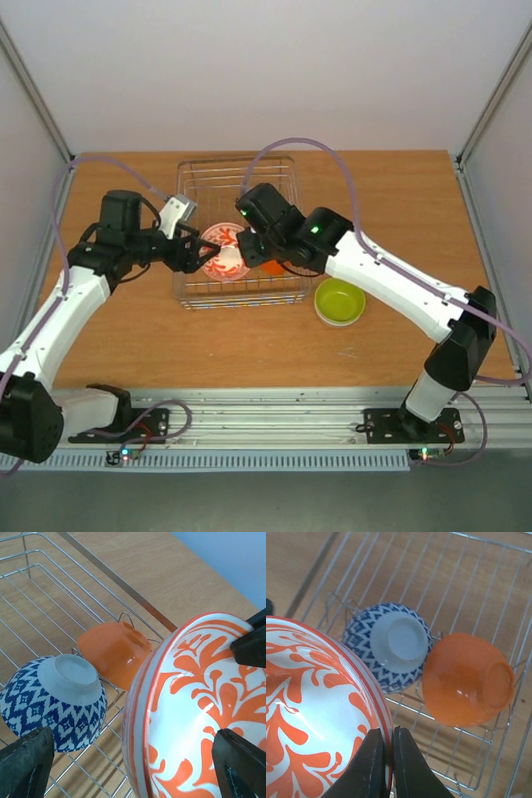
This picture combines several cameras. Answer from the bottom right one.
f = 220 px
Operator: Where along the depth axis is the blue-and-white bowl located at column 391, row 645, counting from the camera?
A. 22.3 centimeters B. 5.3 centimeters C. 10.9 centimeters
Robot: A
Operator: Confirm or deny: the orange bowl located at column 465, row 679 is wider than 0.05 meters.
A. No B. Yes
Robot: B
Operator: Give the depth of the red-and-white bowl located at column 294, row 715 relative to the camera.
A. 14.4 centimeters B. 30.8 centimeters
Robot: A
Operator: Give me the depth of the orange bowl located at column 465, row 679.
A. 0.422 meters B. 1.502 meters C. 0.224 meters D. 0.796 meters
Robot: C
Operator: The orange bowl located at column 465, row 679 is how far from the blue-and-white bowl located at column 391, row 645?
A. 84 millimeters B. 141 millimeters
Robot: A
